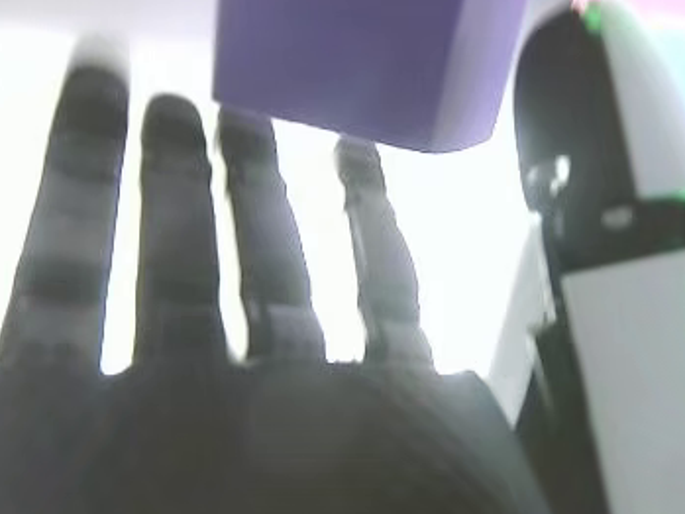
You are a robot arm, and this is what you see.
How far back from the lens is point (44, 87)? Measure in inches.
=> Close to 9 in.
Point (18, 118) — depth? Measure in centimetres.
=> Roughly 23 cm.
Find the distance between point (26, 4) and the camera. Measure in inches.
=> I'd say 9 in.
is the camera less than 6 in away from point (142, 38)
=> no
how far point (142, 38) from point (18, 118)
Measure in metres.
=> That's roughly 0.06 m.
